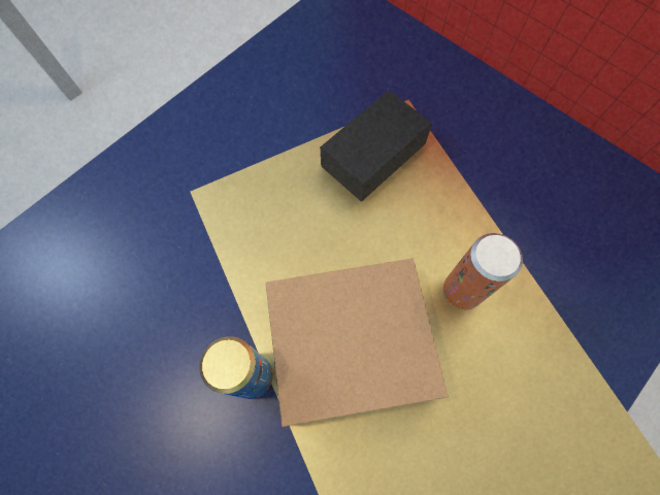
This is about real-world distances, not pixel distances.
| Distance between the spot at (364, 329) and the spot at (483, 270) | 5.7 in |
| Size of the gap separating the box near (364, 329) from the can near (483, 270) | 1.6 in |
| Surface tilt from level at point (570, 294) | 0° |
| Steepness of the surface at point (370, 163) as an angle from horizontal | 0° |
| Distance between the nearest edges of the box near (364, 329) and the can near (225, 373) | 0.4 in |
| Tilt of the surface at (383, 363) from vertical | 90° |
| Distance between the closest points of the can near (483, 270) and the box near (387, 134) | 6.2 in |
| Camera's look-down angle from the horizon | 69° |
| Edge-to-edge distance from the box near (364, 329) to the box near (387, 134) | 4.5 in |
